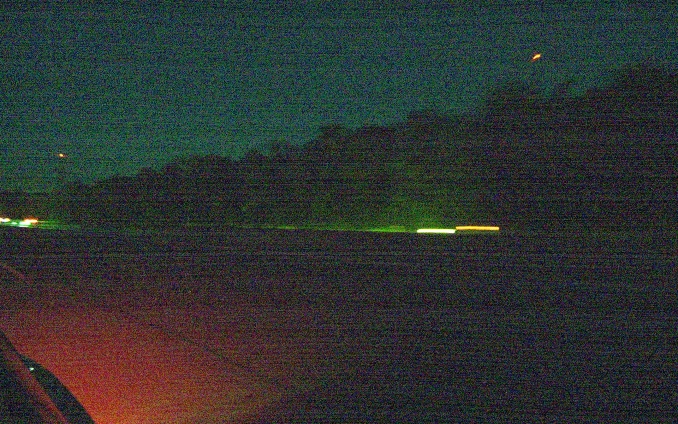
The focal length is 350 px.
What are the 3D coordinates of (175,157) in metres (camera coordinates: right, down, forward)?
(-33.79, -10.98, 75.12)

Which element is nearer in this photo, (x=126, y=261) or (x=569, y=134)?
(x=126, y=261)

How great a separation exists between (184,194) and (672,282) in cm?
7291

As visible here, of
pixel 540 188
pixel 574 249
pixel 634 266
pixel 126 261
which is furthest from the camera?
pixel 540 188

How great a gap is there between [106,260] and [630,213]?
3204 cm

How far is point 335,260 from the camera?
10.9m

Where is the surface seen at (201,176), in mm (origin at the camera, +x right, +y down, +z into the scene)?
(-23658, -6050, 63162)

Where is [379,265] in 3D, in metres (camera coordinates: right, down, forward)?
(1.29, 1.47, 9.82)

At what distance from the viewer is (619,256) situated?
843cm

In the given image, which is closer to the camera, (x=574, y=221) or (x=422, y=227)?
(x=574, y=221)

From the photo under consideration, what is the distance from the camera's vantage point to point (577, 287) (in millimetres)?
6673

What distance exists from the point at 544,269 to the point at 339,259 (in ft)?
18.3

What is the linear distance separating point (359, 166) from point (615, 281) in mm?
37729

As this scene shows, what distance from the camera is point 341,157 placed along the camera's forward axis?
142ft

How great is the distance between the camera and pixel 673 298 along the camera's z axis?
5724 mm

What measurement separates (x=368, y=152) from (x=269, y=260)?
29.6 metres

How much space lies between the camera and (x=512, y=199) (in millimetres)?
30364

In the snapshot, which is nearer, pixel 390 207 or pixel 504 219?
pixel 504 219

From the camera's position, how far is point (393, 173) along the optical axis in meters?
38.6

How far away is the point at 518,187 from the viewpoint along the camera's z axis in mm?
30130

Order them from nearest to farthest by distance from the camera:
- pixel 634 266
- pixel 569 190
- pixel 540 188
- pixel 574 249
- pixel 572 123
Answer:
1. pixel 634 266
2. pixel 574 249
3. pixel 572 123
4. pixel 540 188
5. pixel 569 190

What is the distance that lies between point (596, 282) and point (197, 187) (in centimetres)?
6613

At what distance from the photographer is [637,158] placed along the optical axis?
26244mm
